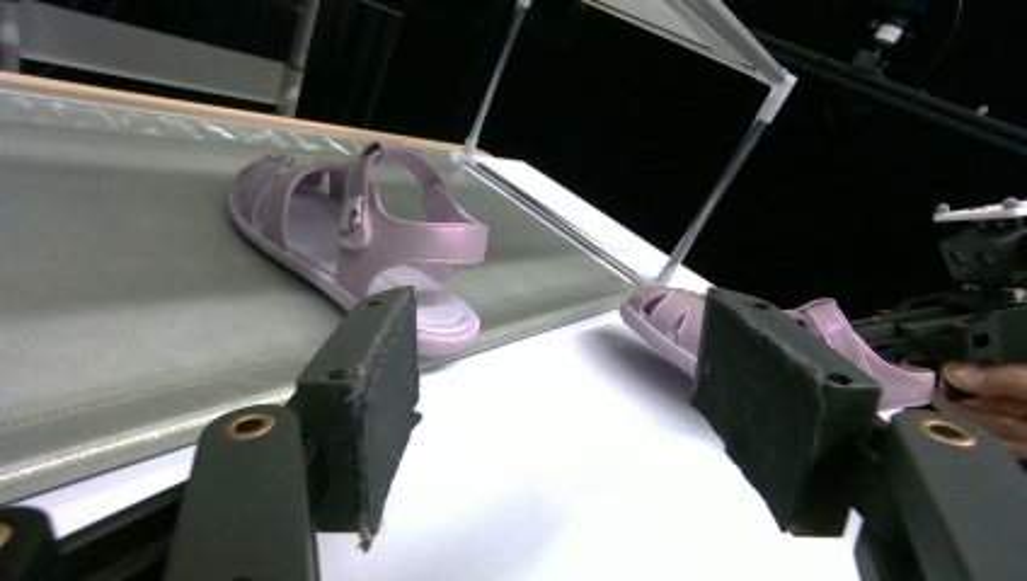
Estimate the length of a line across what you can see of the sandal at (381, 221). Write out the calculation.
True size ~ 8.3 cm
Edge pixels: (329, 295), (423, 162)
Size in pixels = sqrt((423 - 329)**2 + (295 - 162)**2) = 163 px
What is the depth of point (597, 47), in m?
1.411
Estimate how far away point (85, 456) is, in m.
0.148
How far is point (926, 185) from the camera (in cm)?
102.9
